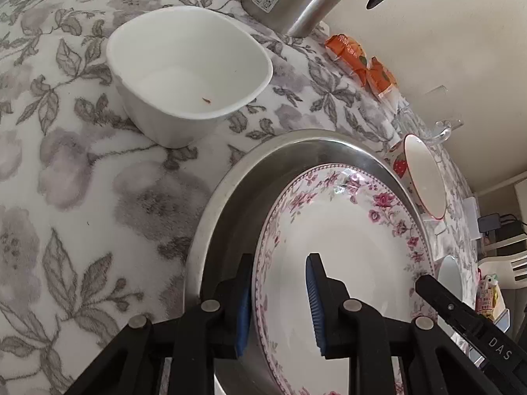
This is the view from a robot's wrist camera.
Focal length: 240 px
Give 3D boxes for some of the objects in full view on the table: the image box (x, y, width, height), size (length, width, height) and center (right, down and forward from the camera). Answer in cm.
1. white bowl: [107, 6, 166, 142], [11.2, 11.0, 6.1], [-6.3, -9.0, 15.7] cm

